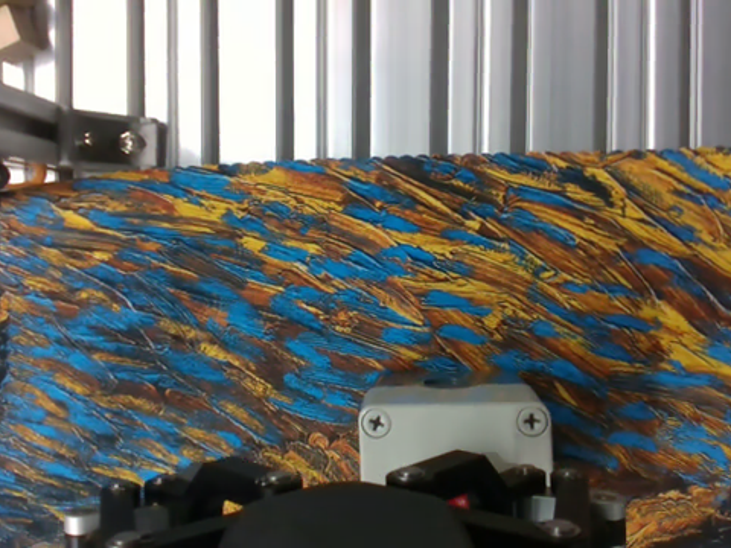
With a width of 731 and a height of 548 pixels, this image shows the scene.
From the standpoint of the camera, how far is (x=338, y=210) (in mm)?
354

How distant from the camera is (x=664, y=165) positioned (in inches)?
13.32

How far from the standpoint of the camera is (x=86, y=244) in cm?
36.7

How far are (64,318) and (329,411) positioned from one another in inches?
5.94

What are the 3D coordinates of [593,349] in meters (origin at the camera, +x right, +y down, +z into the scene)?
(0.113, 0.037, 0.343)

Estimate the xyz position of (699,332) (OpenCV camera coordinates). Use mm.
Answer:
(162, 28, 338)

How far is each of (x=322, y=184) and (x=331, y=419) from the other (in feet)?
0.398

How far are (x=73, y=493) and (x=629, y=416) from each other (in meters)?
0.290

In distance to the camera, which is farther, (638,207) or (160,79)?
(160,79)

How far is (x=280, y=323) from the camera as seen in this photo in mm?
358

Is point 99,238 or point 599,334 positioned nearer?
point 599,334

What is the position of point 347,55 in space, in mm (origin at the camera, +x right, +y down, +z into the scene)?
(-9, -112, 353)

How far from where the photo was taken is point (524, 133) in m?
0.346

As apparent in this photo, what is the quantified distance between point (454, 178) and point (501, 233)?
0.120ft

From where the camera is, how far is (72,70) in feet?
1.203

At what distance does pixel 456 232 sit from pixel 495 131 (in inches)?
2.13

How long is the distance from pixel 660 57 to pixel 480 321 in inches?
6.16

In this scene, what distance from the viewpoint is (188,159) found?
0.362m

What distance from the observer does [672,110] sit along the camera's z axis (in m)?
0.339

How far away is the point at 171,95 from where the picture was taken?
14.25 inches
